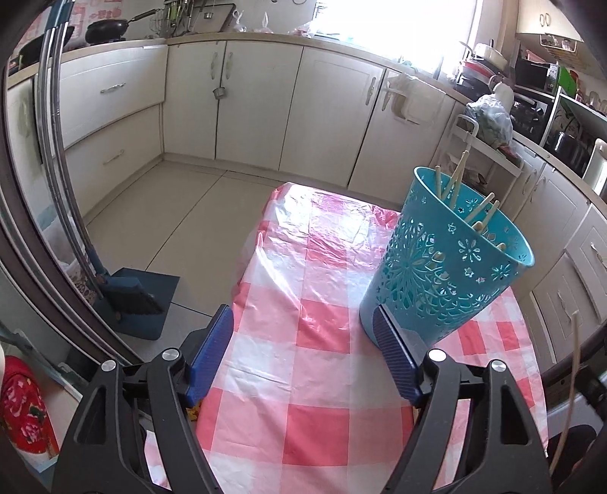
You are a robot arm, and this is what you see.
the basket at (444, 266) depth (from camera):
13.4 cm
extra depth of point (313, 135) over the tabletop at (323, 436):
88.6 cm
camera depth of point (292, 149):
109.5 cm
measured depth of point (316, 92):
88.0 cm
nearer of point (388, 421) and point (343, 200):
Point (388, 421)
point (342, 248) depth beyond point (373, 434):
16.8 cm
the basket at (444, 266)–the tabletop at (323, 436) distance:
16.1 cm
